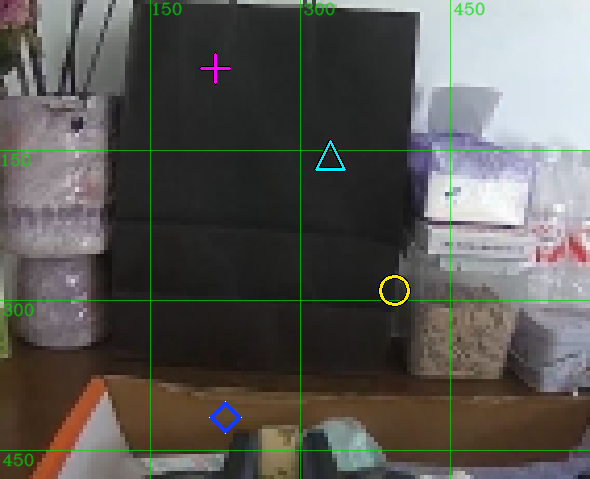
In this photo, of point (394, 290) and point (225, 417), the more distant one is point (394, 290).
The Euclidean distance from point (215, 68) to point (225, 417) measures thirty centimetres.
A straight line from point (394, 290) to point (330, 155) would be fifteen centimetres long.
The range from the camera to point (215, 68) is fifty-one centimetres.
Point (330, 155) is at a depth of fifty-two centimetres.
